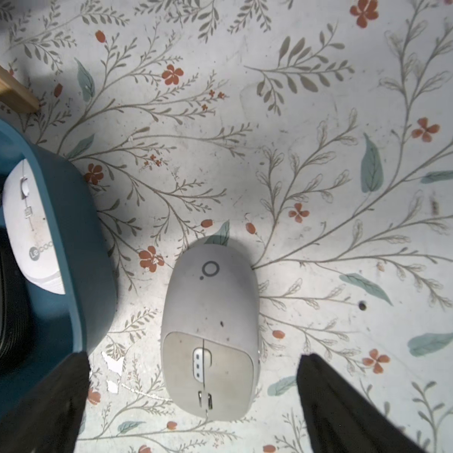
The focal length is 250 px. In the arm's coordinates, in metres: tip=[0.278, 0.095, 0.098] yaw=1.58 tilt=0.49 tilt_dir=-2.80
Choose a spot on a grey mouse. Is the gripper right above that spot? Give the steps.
Grey mouse: pixel (211, 337)
Going straight down, the gripper lands at: (214, 315)
Error right in the picture ≈ -0.001 m
Error up in the picture ≈ -0.011 m
Picture right, in the arm's axes = (cos(yaw), sin(yaw)) = (cos(1.58), sin(1.58)) = (-0.009, 1.000)
Picture up, in the arm's axes = (-sin(yaw), cos(yaw)) = (-1.000, -0.009)
Move = error right * picture right + error up * picture up = -0.001 * (-0.009, 1.000) + (-0.011) * (-1.000, -0.009) = (0.011, -0.001) m
Goal = tip + move = (0.278, 0.095) + (0.011, -0.001) = (0.289, 0.094) m
Distance to move = sqrt(0.011^2 + (-0.001)^2) = 0.011 m
Lined up (within 0.02 m)? 0.011 < 0.02, so yes
